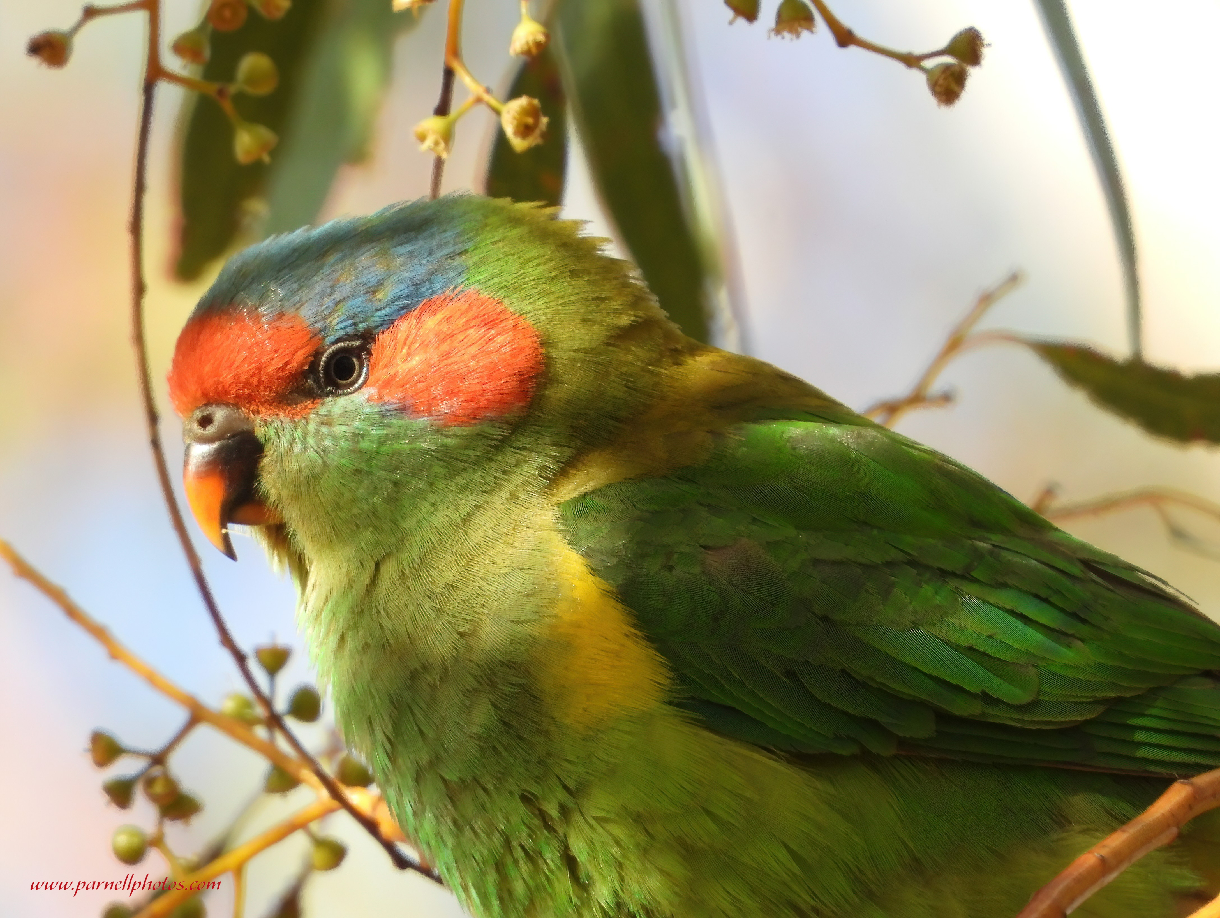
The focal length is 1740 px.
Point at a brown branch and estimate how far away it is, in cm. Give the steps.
Pixel: (945, 356)
Endpoints: (884, 426), (1021, 276)
Apparent span = √((1021 − 884)² + (426 − 276)²) = 203 px
Real span ≈ 1.9 cm
Distance from the camera = focal length × real span / apparent span = 1740 × 1.9 / 203 = 16.3 cm
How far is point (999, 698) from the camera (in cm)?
12.2
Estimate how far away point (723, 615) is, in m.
0.121
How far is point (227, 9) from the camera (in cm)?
13.2
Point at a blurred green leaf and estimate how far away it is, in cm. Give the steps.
Pixel: (538, 159)
Endpoints: (522, 200), (549, 48)
Apparent span = √((549 − 522)² + (200 − 48)²) = 154 px
Real span ≈ 1.4 cm
Distance from the camera = focal length × real span / apparent span = 1740 × 1.4 / 154 = 15.8 cm
